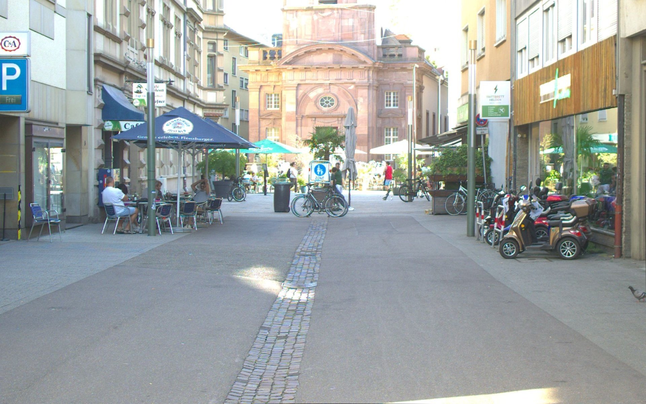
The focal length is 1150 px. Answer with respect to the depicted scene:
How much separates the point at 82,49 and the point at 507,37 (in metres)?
13.5

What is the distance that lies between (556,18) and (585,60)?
14.0 ft

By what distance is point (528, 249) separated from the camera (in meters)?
20.0

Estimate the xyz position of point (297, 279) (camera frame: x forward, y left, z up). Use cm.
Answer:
(1749, 35, -122)

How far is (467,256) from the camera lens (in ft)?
67.8

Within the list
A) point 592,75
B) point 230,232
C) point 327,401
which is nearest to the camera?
point 327,401

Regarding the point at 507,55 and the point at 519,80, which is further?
the point at 507,55

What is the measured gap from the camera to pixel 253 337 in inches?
435

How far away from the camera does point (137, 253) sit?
20.8 m

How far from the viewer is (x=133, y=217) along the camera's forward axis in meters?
27.0

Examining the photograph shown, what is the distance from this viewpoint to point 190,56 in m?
48.8

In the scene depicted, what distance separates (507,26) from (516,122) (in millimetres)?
3314

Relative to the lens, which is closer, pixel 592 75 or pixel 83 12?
pixel 592 75

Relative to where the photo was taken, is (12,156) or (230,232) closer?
(12,156)

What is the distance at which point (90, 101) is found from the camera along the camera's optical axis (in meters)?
28.3

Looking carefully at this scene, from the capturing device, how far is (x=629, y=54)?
1956 cm

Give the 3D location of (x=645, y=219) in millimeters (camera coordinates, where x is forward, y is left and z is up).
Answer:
(19223, -5411, -349)

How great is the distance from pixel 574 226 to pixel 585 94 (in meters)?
4.17

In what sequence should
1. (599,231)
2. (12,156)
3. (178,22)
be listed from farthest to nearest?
(178,22)
(12,156)
(599,231)

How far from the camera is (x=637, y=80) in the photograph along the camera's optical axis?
758 inches

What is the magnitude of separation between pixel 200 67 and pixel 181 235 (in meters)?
25.5

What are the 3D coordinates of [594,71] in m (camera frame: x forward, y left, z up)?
(22.20, -5.27, 2.42)

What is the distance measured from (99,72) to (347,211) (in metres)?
13.0
